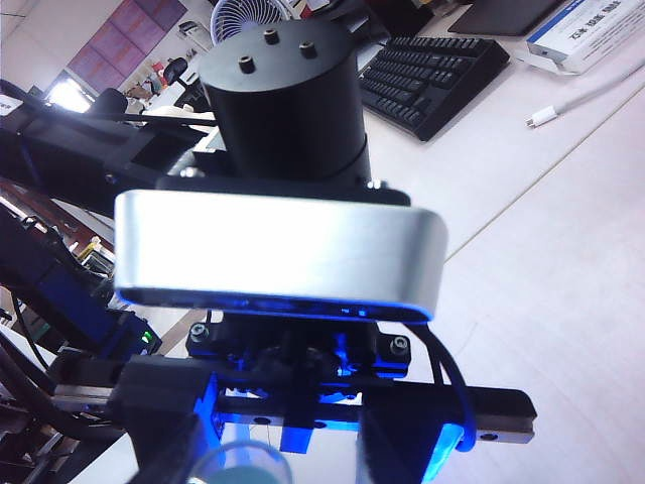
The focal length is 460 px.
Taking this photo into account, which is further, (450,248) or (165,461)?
(450,248)

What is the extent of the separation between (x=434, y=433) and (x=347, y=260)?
71mm

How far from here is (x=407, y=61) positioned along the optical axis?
2.268 feet

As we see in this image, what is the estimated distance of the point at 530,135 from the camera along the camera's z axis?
0.421 metres

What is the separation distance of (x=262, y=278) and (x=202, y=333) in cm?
6.4

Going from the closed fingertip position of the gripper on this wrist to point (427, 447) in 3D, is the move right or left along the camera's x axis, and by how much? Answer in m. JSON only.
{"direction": "right", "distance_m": 0.038}

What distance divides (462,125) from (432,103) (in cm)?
5.4

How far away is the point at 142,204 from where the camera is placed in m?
0.093

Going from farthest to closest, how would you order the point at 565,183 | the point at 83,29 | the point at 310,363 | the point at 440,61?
1. the point at 83,29
2. the point at 440,61
3. the point at 565,183
4. the point at 310,363

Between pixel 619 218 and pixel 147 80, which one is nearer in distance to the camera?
pixel 619 218

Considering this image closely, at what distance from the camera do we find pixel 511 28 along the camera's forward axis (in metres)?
0.581

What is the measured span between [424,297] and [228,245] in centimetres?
4.1

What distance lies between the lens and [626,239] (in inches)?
11.15

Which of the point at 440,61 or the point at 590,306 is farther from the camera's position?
the point at 440,61

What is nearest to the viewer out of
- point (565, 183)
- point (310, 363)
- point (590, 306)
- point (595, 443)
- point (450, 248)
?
point (310, 363)

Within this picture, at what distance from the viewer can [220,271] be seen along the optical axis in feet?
0.301

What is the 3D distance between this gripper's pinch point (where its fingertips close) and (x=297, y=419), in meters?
0.045

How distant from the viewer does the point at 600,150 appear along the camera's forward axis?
347 mm

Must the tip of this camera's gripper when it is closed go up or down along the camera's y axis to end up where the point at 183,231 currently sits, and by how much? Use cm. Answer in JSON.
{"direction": "up", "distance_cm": 3.9}

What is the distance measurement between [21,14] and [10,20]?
12.9 cm

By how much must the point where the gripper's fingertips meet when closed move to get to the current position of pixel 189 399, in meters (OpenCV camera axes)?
(-0.030, 0.008, 0.034)

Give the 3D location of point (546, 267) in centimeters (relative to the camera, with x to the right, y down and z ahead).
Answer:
(14.7, 1.8, 31.0)

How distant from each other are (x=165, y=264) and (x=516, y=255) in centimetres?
29.8

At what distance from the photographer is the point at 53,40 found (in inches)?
187.14

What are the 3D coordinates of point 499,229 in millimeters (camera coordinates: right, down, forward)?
(136, -9, 366)

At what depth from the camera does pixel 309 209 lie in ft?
0.304

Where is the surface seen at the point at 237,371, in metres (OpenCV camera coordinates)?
(-0.028, 0.040, 0.140)
